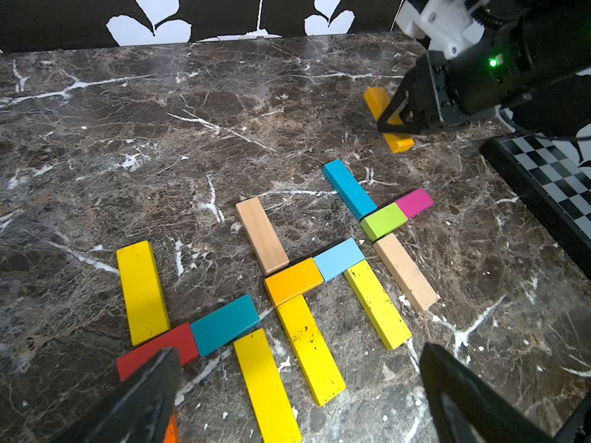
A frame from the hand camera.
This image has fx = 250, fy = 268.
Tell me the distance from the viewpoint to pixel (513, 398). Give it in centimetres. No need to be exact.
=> About 27 centimetres
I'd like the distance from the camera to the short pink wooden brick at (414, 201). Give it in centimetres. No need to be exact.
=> About 36 centimetres
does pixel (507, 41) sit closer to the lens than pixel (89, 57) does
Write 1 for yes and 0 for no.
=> 1
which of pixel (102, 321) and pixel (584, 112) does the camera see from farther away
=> Pixel (584, 112)
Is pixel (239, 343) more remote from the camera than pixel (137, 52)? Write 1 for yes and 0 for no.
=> 0
